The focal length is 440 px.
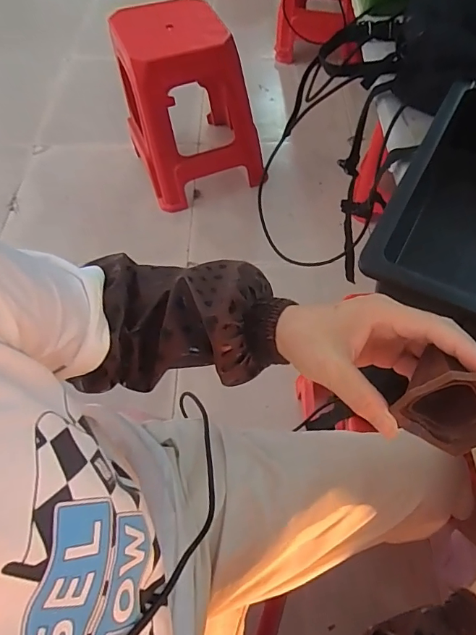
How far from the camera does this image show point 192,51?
1.140 metres

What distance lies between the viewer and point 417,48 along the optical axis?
21.25 inches

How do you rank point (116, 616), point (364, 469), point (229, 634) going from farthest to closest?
point (229, 634)
point (364, 469)
point (116, 616)

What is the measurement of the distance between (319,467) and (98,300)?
27.0cm

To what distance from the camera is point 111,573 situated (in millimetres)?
263

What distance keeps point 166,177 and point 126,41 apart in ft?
1.196

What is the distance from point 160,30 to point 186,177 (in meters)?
0.387

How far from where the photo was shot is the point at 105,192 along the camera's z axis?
5.677 ft

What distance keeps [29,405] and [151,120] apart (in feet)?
4.018

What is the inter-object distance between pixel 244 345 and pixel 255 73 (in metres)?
1.883

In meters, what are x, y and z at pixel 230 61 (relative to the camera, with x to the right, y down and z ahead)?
(-0.001, -0.704, 1.193)

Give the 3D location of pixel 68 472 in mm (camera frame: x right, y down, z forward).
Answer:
(-85, 82, 260)

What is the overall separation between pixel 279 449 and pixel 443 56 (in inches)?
20.39

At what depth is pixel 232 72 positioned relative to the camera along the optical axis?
4.003ft

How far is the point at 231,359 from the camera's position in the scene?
332 mm

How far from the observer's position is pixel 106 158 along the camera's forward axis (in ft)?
5.308

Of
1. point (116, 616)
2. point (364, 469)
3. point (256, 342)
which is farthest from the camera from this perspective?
point (364, 469)

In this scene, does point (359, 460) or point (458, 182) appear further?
point (458, 182)

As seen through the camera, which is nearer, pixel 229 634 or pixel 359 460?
pixel 359 460

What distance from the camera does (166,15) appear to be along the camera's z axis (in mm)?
1237

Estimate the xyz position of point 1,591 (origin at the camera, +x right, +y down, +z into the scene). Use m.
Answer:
(-0.100, 0.122, 0.225)

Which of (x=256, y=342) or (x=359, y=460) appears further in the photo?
(x=359, y=460)

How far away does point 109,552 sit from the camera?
0.262 metres
